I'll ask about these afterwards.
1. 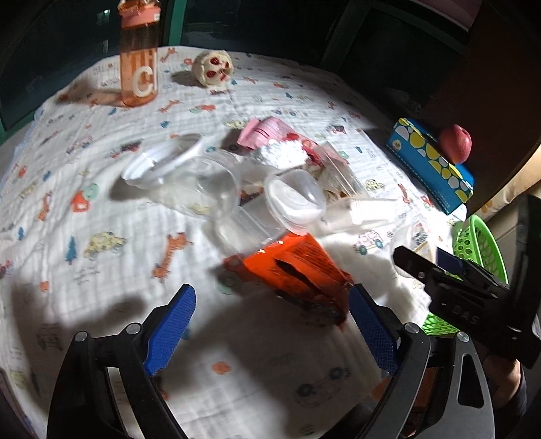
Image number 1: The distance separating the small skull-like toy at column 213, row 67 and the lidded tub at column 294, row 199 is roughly 33.2 cm.
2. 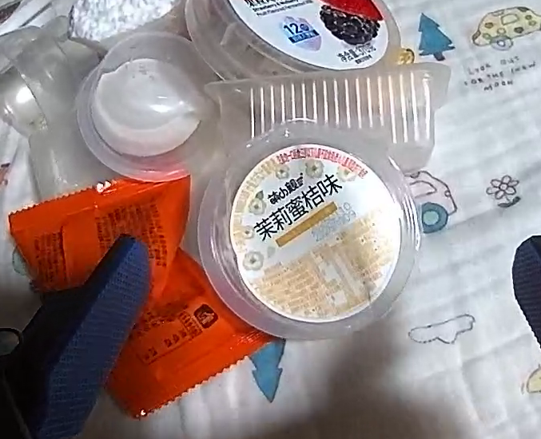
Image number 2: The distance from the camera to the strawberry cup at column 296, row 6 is 17.9 cm.
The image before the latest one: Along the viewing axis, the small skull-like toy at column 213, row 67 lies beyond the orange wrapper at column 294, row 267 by 14.2 cm.
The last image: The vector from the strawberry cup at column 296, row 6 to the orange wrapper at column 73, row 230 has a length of 12.7 cm.
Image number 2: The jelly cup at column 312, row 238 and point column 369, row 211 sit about 2.0 cm from each other.
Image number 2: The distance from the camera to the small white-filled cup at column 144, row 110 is 20.1 cm.
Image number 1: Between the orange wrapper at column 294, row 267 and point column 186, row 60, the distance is 58.4 cm.
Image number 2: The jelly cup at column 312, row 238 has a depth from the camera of 15.9 cm.
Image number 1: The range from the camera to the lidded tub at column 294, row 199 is 19.5 cm.
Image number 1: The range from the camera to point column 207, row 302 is 15.7 cm.
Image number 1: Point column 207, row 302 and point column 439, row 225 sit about 40.3 cm from each other.
